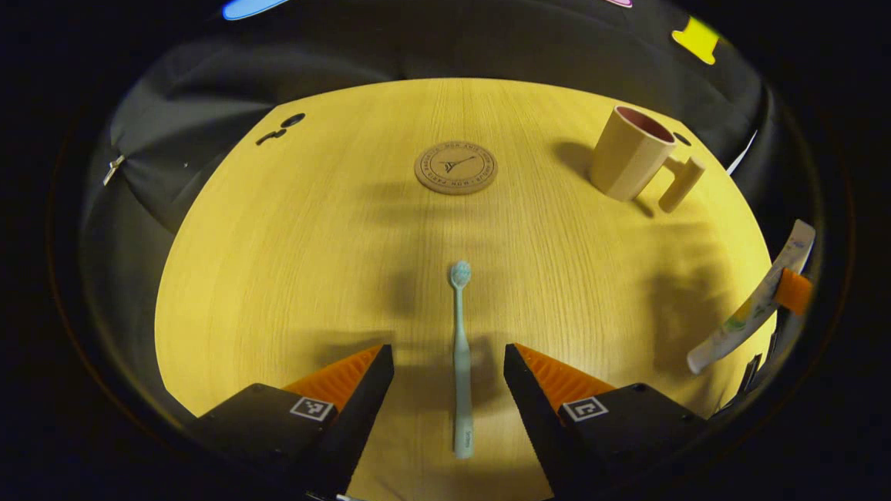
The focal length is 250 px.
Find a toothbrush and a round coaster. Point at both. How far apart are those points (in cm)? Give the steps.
Toothbrush: at (462, 268), depth ≈ 20.3 cm
Round coaster: at (455, 164), depth ≈ 27.3 cm
Difference across the image ≈ 12.6 cm
Depth difference = 27.3 - 20.3 = 7.0 cm
Distance = √(difference across the image² + depth difference²) = √(12.6² + 7.0²) = 14.4 cm
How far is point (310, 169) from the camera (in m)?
0.278
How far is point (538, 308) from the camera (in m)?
0.185
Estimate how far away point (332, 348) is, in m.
0.168
